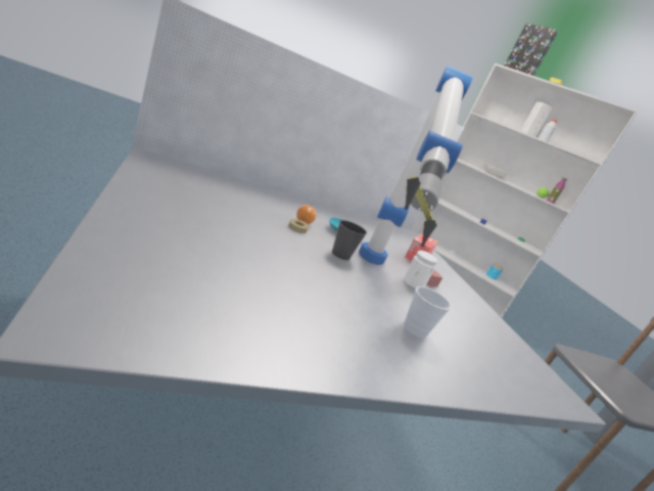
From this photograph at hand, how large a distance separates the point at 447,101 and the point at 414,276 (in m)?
0.488

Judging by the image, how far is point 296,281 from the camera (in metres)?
0.961

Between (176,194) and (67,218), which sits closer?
(176,194)

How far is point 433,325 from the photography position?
0.938 m

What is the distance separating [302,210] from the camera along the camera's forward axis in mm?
1301

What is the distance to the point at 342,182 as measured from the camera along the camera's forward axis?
1669mm

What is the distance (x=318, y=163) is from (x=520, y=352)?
0.979m

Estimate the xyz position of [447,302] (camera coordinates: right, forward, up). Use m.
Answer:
(0.287, 0.961, -0.135)

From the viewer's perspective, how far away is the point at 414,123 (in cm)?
162.4

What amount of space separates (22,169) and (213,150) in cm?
157.4

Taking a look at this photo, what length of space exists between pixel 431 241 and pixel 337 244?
442 millimetres

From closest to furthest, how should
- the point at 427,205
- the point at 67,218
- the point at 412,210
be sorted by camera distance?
1. the point at 427,205
2. the point at 412,210
3. the point at 67,218

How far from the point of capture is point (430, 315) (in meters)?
0.916

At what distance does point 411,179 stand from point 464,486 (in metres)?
1.298

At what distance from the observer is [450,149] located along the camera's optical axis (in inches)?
33.99

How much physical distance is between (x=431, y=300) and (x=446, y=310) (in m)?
0.076

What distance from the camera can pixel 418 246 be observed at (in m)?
1.399

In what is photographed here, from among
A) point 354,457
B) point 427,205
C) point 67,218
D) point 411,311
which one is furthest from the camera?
point 67,218

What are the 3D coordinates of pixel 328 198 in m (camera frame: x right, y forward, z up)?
(0.006, 1.688, 0.195)

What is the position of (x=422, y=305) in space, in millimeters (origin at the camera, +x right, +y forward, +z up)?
(218, 917, -136)

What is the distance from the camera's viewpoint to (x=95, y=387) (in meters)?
1.265

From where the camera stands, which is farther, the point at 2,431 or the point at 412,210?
the point at 412,210
